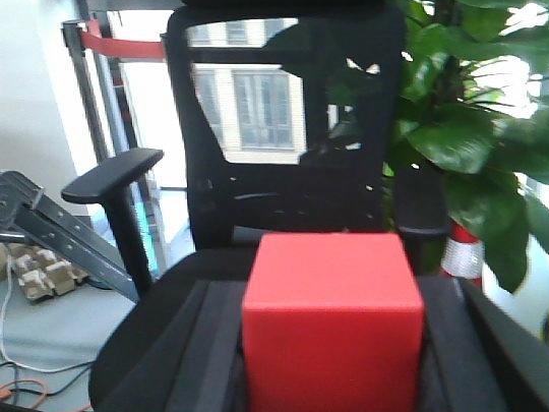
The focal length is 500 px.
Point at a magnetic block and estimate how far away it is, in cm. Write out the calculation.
Location: (332, 335)
Edges: (243, 334), (422, 334)
Size in pixels = 422 − 243 = 179 px
Physical size ≈ 3.0 cm
Depth = focal length × physical size ÷ size in pixels = 500 × 3.0 ÷ 179 = 8.4 cm
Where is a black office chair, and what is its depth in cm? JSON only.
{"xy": [280, 121], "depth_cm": 106.7}
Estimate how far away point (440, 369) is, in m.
0.08
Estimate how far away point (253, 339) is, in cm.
8.4
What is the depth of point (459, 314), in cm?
8.9
